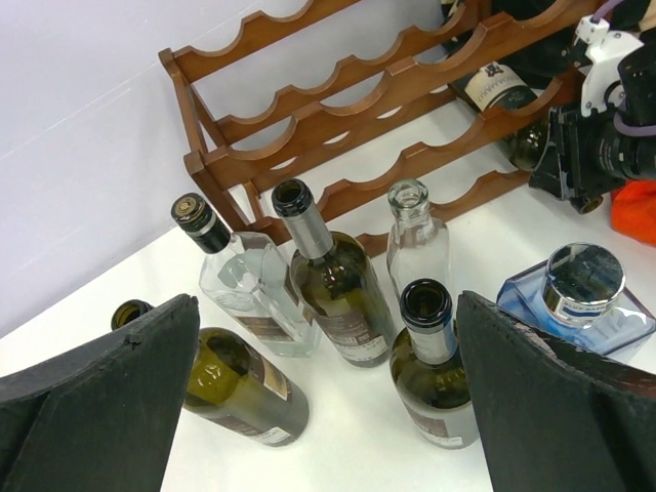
tool tip to the blue bottle at x=570, y=297 along axis: 3.1 cm
the blue bottle at x=570, y=297 side-to-side offset from the fingertips: 11.3 cm to the right
remaining stroke from fingertips to the green wine bottle at x=335, y=279: 13.8 cm
